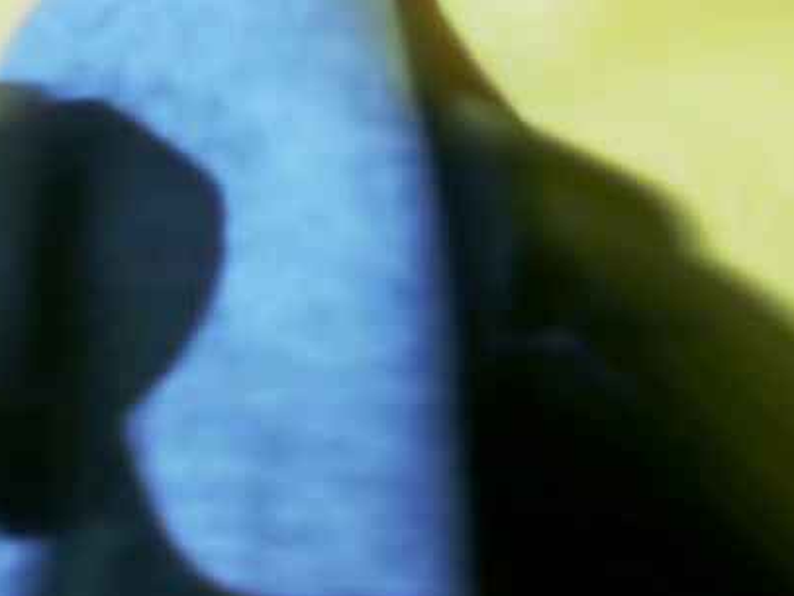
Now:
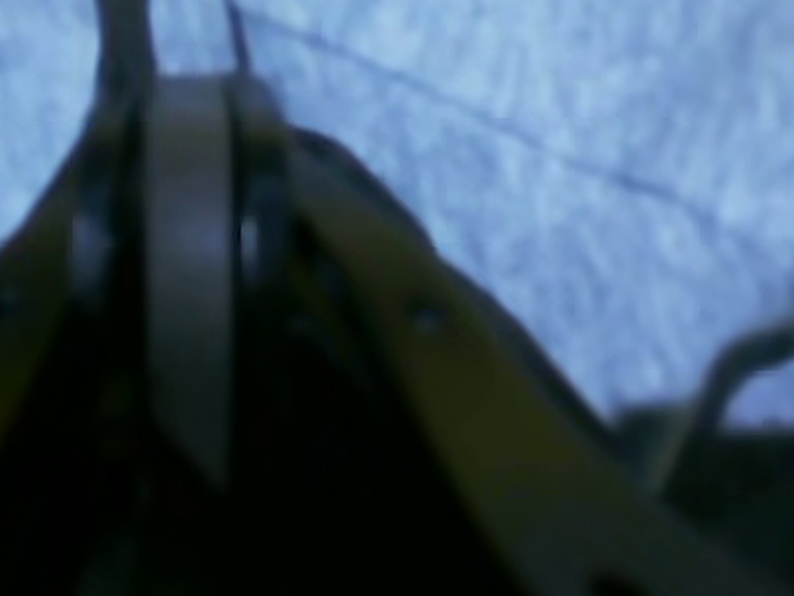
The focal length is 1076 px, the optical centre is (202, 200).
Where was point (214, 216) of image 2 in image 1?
moved
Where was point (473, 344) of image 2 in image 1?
on the gripper
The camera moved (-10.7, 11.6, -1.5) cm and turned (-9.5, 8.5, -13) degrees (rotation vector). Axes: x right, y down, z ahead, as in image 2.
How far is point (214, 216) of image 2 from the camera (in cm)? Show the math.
In image 1: it moved, so can't triangulate
Depth ≈ 9.5 cm
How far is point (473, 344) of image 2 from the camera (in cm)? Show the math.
In image 1: it moves with the camera, so can't triangulate
Depth ≈ 8.0 cm
